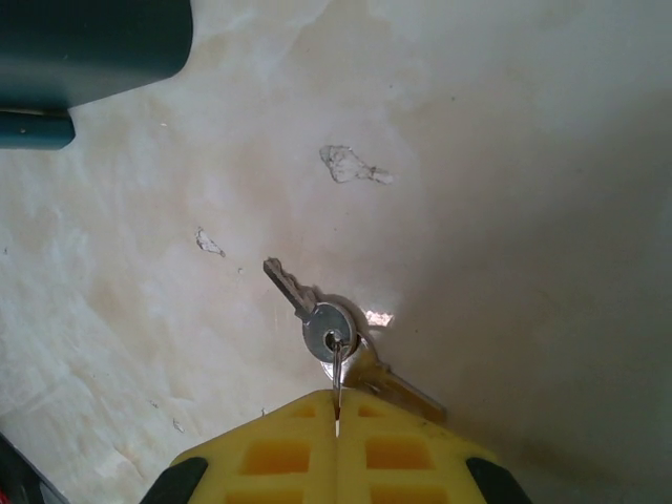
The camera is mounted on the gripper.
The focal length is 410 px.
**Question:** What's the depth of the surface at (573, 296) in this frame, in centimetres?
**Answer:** Somewhere near 6.3 cm.

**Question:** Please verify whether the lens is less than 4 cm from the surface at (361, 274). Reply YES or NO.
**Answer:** NO

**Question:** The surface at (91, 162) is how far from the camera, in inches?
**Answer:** Looks like 5.6 in.

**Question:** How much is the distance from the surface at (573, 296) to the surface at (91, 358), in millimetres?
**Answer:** 198 mm

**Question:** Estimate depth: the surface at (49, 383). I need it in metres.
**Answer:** The depth is 0.235 m.

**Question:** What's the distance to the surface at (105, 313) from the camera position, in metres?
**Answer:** About 0.166 m from the camera.

